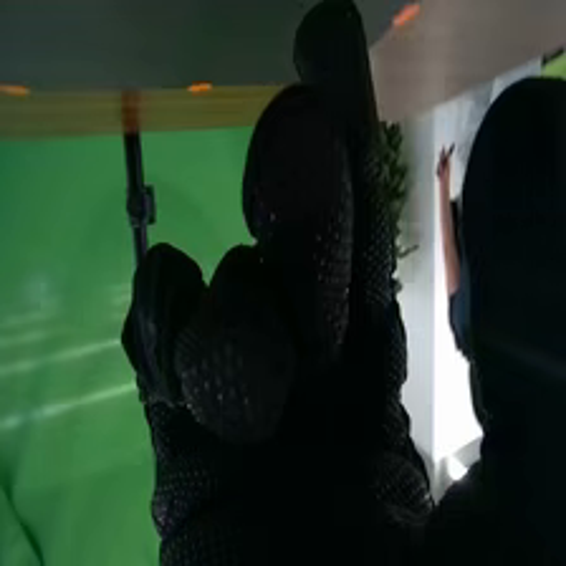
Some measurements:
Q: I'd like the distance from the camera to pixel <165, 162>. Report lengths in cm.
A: 112.4 centimetres
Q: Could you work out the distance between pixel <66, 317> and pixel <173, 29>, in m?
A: 1.173 metres
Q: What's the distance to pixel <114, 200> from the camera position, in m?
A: 1.123 metres
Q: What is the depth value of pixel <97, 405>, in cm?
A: 113.6 centimetres
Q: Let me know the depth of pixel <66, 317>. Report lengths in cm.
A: 108.4 centimetres
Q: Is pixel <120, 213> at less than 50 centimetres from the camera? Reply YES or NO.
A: NO
